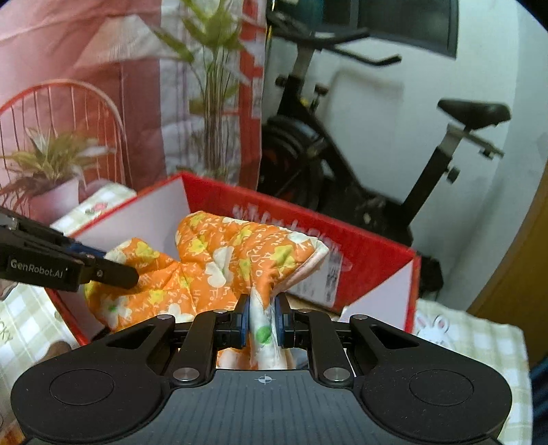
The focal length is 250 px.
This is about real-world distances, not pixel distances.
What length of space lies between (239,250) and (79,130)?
548 millimetres

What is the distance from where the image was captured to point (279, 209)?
27.2cm

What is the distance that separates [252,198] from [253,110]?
0.673 metres

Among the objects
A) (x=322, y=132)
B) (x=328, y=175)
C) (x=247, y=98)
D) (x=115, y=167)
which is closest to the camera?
(x=115, y=167)

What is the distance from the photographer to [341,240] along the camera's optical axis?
0.818 ft

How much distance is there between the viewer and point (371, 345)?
66 mm

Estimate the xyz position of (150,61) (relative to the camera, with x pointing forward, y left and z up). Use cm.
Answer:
(47.4, 27.9, 44.3)

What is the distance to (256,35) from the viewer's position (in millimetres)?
641

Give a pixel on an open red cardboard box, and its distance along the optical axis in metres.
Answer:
(376, 246), 0.232 metres

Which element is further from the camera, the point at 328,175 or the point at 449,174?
the point at 328,175

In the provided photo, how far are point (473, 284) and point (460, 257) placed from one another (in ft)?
1.225

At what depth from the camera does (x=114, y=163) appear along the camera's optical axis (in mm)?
553

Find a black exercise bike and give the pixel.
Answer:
(338,164)

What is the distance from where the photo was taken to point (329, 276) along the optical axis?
0.276 m

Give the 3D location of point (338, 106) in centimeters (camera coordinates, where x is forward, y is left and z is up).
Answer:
(101.5, -34.5, 60.7)

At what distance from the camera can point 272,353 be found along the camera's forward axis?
124mm

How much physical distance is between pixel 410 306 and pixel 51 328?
414mm

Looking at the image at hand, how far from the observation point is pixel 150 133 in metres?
0.594

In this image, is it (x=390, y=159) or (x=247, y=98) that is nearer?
(x=247, y=98)
